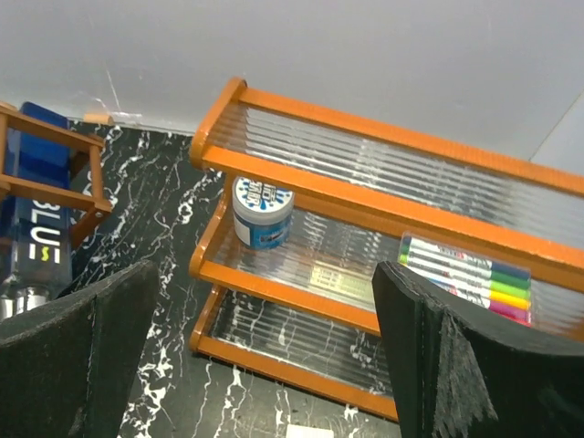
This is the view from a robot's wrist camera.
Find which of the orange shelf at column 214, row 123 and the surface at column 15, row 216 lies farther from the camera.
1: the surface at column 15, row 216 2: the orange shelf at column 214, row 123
1: the surface at column 15, row 216
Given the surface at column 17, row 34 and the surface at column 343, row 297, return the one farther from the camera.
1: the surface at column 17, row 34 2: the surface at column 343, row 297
1: the surface at column 17, row 34
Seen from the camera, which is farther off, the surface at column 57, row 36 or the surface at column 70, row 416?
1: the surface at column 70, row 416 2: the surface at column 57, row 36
2: the surface at column 57, row 36
